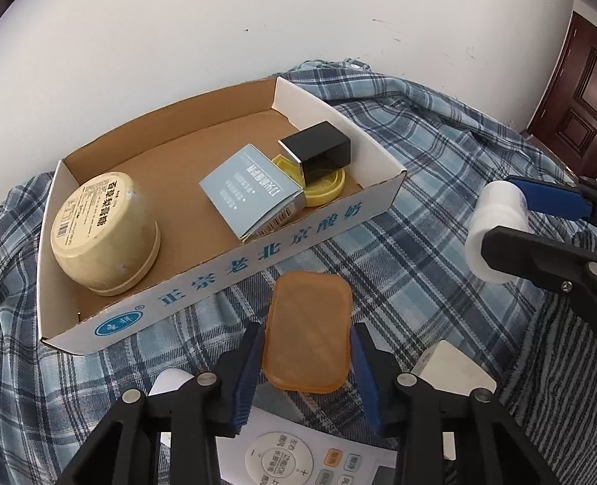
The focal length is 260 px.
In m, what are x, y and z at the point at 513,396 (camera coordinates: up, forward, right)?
(-0.084, 0.090, 0.121)

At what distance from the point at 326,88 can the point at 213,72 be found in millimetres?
148

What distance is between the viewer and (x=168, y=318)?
13.1cm

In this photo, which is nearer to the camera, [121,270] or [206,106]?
[121,270]

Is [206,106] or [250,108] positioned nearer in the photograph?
[206,106]

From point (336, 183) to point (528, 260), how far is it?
0.454 ft

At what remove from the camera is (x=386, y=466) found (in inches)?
3.00

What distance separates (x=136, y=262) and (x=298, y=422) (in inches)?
4.86

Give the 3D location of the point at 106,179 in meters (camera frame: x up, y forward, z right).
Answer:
(0.042, 0.130, -0.121)

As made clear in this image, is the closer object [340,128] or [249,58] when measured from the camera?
[340,128]

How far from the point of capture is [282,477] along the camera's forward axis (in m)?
0.07

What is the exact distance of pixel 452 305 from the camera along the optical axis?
0.14 m

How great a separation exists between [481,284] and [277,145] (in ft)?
0.67

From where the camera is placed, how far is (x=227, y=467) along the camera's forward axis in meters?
0.08

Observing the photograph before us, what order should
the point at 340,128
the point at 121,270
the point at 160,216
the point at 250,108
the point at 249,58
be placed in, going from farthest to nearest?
the point at 249,58 > the point at 250,108 > the point at 340,128 > the point at 160,216 > the point at 121,270

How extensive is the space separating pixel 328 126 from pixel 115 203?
0.15 m

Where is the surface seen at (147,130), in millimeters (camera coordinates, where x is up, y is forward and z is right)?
(109, 204, -144)

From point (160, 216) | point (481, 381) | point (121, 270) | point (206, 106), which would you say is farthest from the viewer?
point (206, 106)

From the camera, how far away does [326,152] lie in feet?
0.54

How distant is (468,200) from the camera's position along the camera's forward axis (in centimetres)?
20.3

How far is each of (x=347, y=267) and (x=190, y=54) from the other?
11.95 inches

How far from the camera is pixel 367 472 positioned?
0.246 feet

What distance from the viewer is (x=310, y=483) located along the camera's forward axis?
0.07 meters
